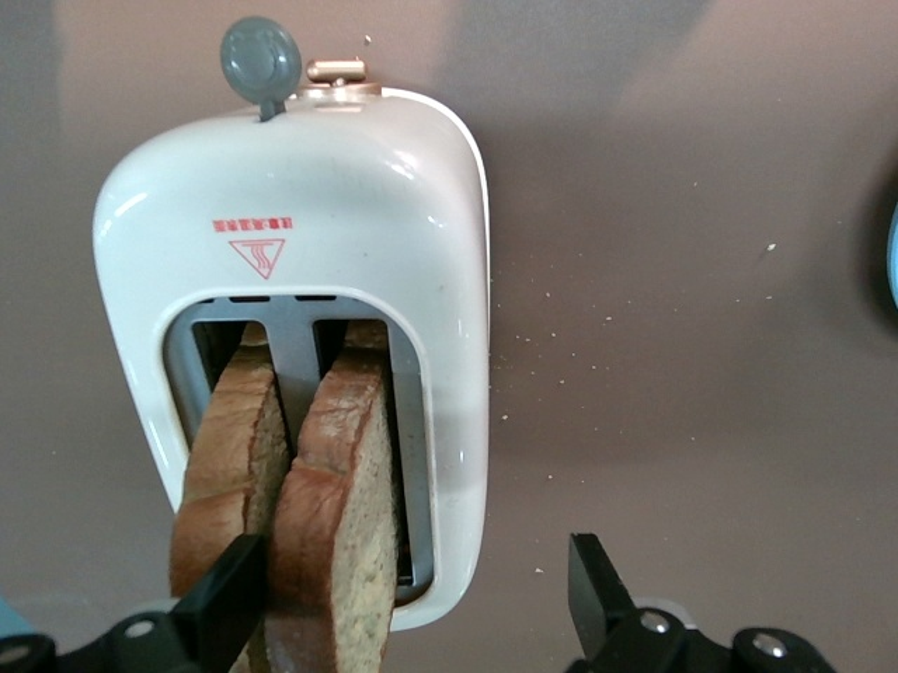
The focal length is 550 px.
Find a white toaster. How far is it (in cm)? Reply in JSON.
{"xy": [319, 216], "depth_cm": 15.9}
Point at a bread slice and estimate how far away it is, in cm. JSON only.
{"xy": [331, 557], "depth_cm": 14.3}
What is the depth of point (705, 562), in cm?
44.7
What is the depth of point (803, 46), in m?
0.277
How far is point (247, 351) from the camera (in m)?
0.198
